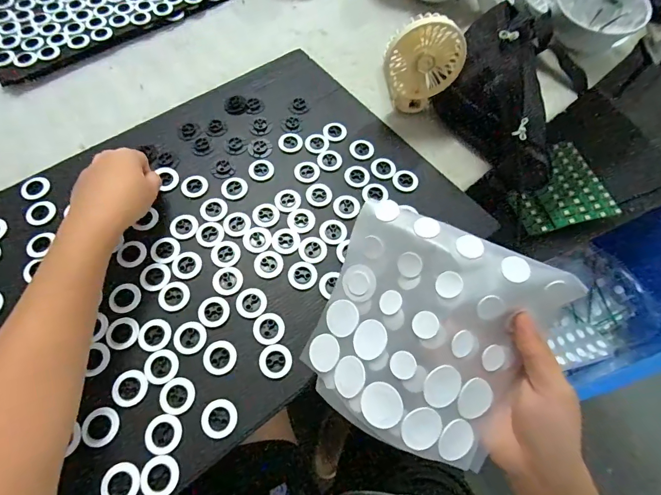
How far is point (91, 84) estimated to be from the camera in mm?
470

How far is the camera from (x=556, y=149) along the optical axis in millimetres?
683

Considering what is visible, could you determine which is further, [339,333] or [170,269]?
[170,269]

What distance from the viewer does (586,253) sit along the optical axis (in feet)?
2.640

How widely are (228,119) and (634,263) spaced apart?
0.805 meters

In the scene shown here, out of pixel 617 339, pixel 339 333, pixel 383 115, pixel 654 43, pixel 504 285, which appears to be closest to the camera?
pixel 504 285

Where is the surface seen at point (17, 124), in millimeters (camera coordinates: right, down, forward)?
(-380, -150, 434)

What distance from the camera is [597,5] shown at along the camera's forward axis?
1.748 feet

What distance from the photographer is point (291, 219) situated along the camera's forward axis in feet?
1.289

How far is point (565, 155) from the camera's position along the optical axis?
68.0cm

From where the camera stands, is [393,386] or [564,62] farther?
[564,62]

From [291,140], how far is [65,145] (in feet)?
0.881

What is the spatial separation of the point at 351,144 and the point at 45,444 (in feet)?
1.251

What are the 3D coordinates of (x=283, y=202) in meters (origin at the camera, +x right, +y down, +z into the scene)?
(-0.051, -0.049, 0.401)

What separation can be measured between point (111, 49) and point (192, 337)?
1.390 ft

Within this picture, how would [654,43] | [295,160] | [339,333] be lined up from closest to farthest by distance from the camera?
[339,333], [295,160], [654,43]

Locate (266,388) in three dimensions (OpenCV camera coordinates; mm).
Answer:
(-56, 120, 323)

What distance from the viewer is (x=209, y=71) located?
493 mm

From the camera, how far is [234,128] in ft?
1.450

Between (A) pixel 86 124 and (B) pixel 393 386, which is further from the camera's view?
(A) pixel 86 124

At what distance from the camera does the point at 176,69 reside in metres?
0.489

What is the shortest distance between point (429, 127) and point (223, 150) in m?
0.254

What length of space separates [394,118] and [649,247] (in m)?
0.606
